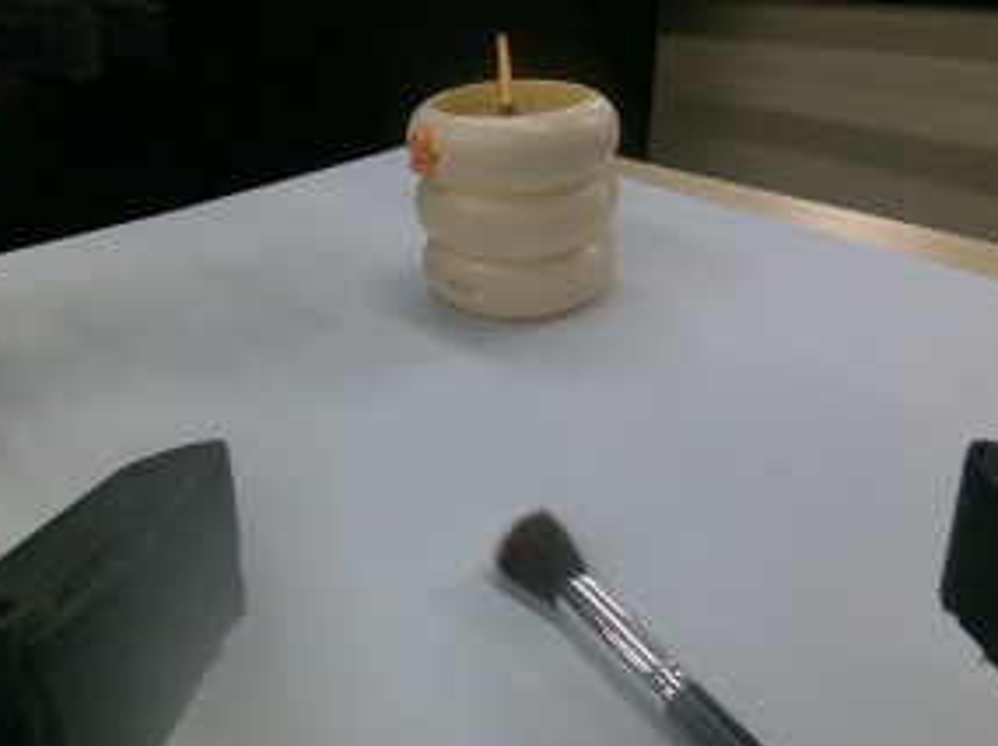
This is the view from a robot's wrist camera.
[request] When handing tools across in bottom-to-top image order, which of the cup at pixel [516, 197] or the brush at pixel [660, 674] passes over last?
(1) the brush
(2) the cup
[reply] (2)
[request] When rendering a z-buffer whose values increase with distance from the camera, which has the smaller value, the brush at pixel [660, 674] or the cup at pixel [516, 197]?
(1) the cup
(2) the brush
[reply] (2)
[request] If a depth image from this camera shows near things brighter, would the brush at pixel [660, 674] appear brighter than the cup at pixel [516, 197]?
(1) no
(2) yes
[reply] (2)
